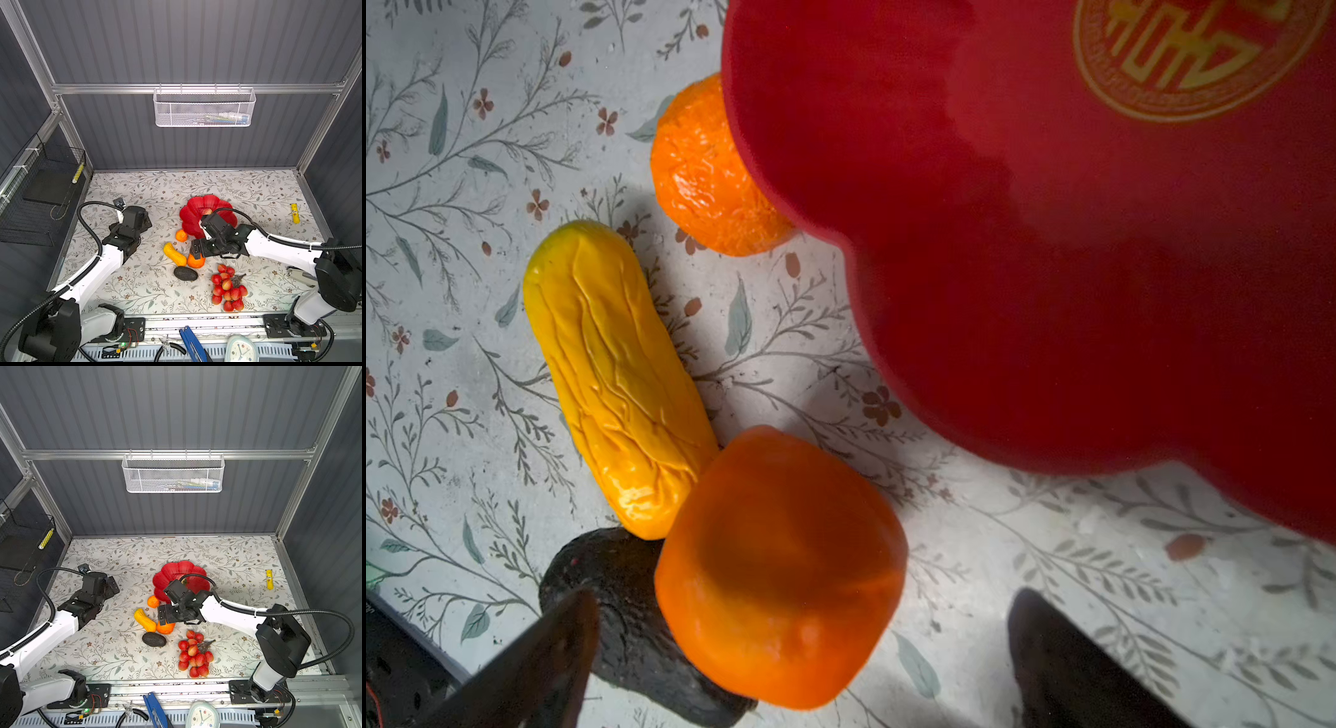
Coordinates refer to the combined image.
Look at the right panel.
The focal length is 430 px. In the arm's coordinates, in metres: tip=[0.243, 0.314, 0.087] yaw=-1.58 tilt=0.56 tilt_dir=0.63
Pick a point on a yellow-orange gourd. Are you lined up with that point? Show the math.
Yellow-orange gourd: at (612, 381)
Where the gripper would land: (821, 580)
Error right in the picture ≈ -0.086 m
Error up in the picture ≈ 0.045 m
Picture right, in the arm's axes = (cos(yaw), sin(yaw)) = (cos(-1.58), sin(-1.58)) = (-0.009, -1.000)
Picture up, in the arm's axes = (-sin(yaw), cos(yaw)) = (1.000, -0.009)
Move = error right · picture right + error up · picture up = -0.086 · (-0.009, -1.000) + 0.045 · (1.000, -0.009) = (0.046, 0.086) m
Target = tip + move = (0.243, 0.314) + (0.046, 0.086) = (0.289, 0.400) m
Distance to move = √(0.046² + 0.086²) = 0.098 m
Lined up (within 0.02 m)? 0.098 ≥ 0.02, so no
